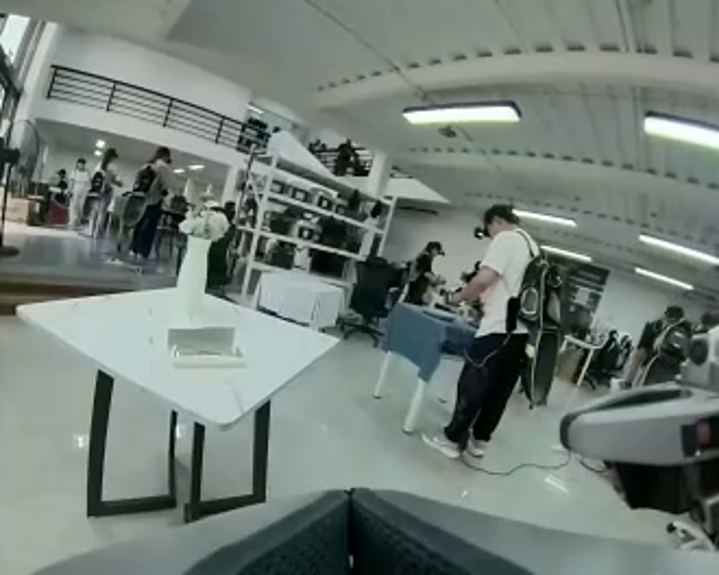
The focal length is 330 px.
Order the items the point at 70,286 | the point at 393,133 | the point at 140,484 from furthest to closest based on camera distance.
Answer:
1. the point at 393,133
2. the point at 70,286
3. the point at 140,484

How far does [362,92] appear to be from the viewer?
348.7 cm

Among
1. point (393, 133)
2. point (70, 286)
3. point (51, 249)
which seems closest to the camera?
point (70, 286)

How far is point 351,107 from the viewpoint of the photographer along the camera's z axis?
4222 mm

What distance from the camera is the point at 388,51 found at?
2.77 m

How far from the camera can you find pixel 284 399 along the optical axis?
82.78 inches

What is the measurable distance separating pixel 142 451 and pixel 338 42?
3.52m

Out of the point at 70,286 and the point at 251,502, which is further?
the point at 70,286

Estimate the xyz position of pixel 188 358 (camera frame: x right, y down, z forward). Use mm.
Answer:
(-370, 146, 644)

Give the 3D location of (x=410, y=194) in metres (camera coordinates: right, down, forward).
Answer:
(0.911, -1.666, 5.832)

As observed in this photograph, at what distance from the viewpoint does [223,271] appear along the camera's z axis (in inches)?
135.55

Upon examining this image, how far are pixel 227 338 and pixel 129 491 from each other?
867 millimetres

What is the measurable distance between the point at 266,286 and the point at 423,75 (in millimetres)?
2502

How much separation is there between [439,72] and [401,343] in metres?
2.47

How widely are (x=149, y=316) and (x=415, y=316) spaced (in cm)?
176.6

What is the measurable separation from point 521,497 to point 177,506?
190.9 centimetres

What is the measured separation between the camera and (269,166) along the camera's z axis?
3443mm

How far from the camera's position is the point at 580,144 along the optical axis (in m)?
3.27

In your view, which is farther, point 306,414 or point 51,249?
point 51,249

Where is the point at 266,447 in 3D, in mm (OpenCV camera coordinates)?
(-338, 578, 1072)

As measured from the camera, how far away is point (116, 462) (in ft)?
3.45

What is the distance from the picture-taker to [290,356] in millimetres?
862
